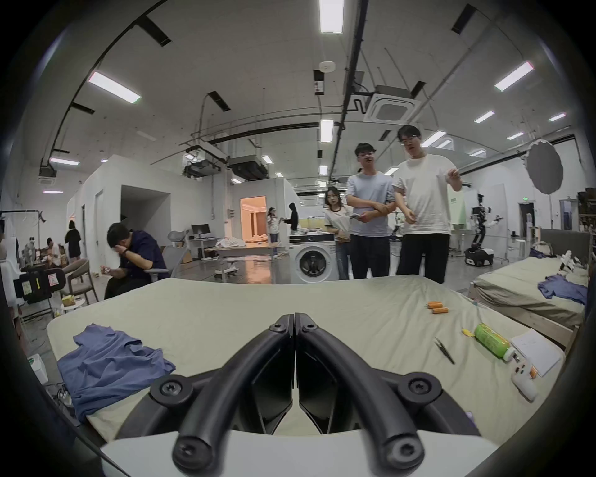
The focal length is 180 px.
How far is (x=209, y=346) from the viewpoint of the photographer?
457mm

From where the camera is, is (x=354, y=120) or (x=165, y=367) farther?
(x=354, y=120)

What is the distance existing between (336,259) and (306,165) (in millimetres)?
7848

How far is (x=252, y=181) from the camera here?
7217 millimetres

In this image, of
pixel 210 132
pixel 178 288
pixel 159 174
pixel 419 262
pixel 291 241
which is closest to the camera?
pixel 178 288

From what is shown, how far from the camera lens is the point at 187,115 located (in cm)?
465.3

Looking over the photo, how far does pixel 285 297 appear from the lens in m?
0.905

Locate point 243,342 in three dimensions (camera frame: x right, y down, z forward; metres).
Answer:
(-0.182, 0.340, 0.502)

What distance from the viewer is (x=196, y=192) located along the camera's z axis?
5982 millimetres

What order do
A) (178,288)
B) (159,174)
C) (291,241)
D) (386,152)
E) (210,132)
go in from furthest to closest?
(386,152) → (210,132) → (159,174) → (291,241) → (178,288)

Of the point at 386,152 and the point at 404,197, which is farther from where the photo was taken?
the point at 386,152

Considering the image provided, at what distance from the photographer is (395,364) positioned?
0.337m

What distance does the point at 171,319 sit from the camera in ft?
1.940

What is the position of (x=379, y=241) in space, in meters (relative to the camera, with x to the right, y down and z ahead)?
(0.722, 0.018, 1.465)

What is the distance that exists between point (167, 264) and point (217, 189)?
5.903 meters

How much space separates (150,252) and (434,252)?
2365 millimetres

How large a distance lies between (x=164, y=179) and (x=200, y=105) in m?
2.850

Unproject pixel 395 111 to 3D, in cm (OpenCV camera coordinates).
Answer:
(202.8, -267.0, 270.3)

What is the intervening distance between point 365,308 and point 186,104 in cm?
721.1

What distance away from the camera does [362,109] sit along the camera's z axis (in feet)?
10.891

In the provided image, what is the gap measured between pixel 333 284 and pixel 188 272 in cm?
443.5

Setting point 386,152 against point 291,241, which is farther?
point 386,152

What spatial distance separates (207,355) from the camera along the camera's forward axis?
16.25 inches
